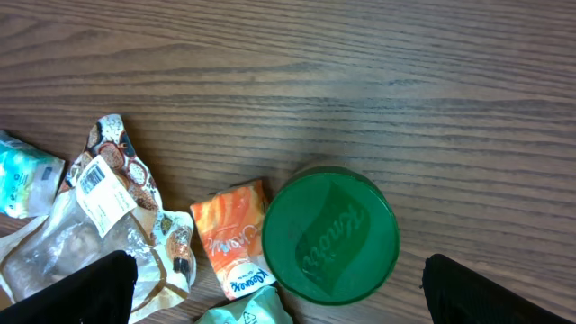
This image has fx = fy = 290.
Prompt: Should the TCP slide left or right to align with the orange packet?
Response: left

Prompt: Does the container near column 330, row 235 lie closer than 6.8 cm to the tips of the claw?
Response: yes

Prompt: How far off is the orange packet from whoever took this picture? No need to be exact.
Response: 20 cm

